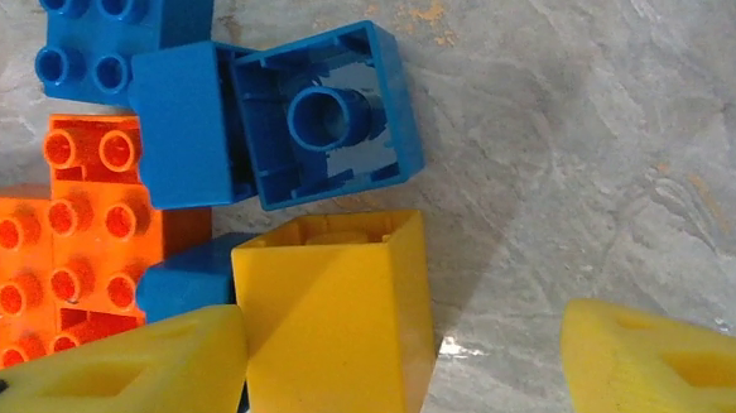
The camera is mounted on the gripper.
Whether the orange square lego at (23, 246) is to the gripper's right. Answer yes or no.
no
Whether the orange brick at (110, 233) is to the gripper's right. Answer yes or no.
no
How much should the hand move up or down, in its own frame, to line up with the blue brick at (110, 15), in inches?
The gripper should go 2.0 inches up.
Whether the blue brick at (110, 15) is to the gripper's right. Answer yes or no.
no
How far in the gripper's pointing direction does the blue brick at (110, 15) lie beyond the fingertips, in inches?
That'd be 1.5 inches.
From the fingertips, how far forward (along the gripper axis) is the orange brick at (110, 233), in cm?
Around 2.2 centimetres forward.
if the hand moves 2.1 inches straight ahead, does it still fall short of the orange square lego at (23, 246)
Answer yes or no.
no
